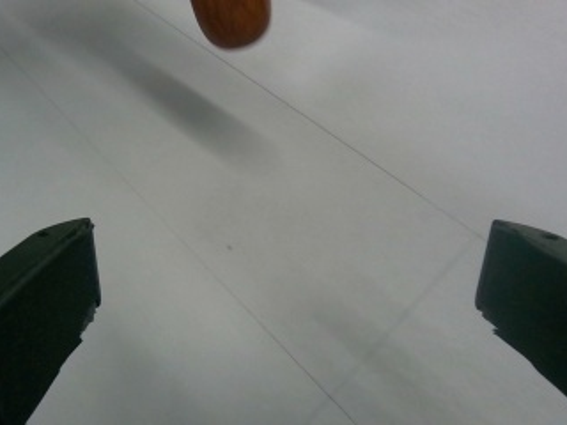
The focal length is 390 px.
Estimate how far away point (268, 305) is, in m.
0.17
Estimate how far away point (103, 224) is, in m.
0.20
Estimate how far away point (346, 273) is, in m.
0.17
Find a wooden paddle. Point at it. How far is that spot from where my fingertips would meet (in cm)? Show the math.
Where the fingertips would meet: pixel (281, 234), depth ≈ 11.2 cm
Wooden paddle: pixel (231, 20), depth ≈ 14.5 cm
Ahead = object depth − fingertip depth = 14.5 − 11.2 = 3.3 cm
Right of the fingertips ≈ -1.6 cm
Down from the fingertips ≈ -7.9 cm
Straight-line distance = √(ahead² + right² + down²) = √(3.3² + (-1.6)² + (-7.9)²) = 8.7 cm
